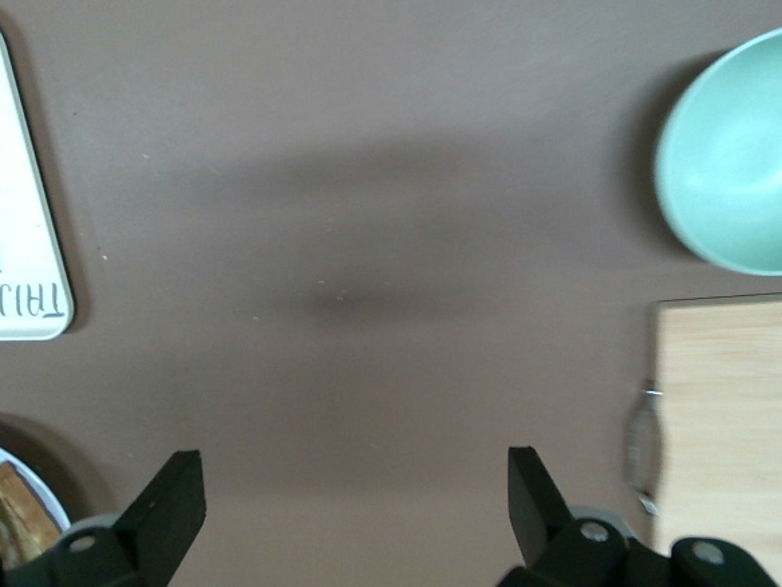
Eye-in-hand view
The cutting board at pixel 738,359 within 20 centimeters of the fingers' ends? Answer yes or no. no
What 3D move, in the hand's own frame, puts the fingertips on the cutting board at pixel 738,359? 25.0 centimeters right, 2.5 centimeters down, 18.4 centimeters forward
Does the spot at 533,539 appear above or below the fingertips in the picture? below
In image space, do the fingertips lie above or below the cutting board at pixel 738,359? below
